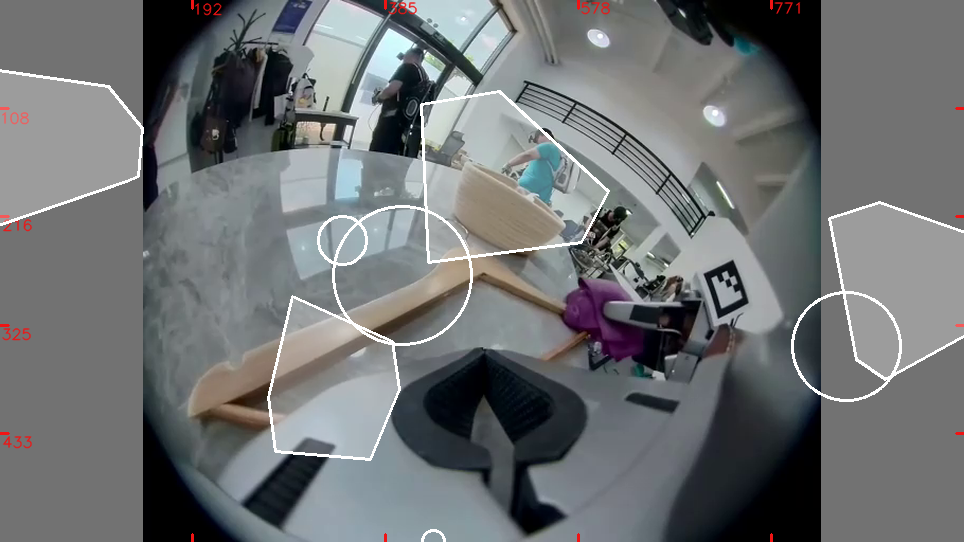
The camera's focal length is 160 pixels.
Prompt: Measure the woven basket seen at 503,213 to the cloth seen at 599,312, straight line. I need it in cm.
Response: 20.0 centimeters

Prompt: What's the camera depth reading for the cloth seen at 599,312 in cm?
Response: 19.4 centimeters

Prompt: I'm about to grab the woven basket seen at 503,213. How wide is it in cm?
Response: 9.6 centimeters

